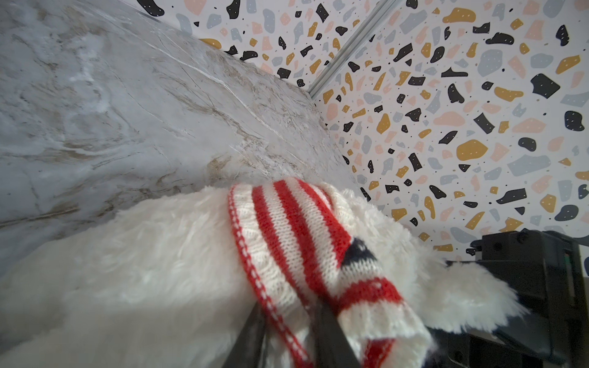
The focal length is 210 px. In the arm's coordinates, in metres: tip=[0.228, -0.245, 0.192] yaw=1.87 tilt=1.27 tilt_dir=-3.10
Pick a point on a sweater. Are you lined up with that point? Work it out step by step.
Sweater: at (287, 232)
Going straight down, the gripper lands at: (288, 313)
Gap right in the picture ≈ -0.011 m
Gap up in the picture ≈ 0.029 m
Picture right, in the arm's axes = (cos(yaw), sin(yaw)) = (cos(1.87), sin(1.87)) = (-0.295, 0.956)
Picture up, in the arm's axes = (-sin(yaw), cos(yaw)) = (-0.956, -0.295)
Move = gap right × picture right + gap up × picture up = -0.011 × (-0.295, 0.956) + 0.029 × (-0.956, -0.295) = (-0.024, -0.019) m
New position = tip + move = (0.228, -0.245) + (-0.024, -0.019) = (0.204, -0.264) m
Distance to move = √((-0.024)² + (-0.019)²) = 0.031 m
Lined up (within 0.02 m)? 0.031 ≥ 0.02, so no
